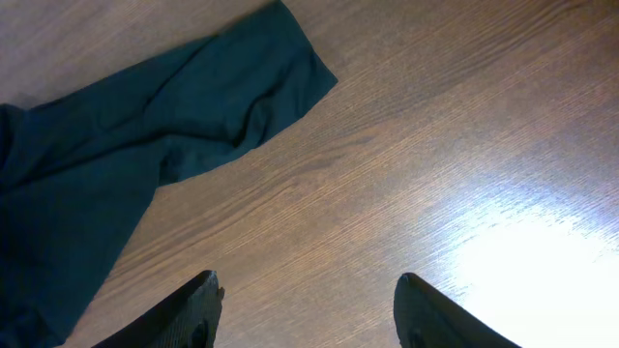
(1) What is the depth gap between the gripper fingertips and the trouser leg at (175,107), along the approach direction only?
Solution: Looks like 30.1 centimeters.
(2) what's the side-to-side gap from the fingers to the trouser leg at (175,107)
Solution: That's 15.9 centimeters to the left.
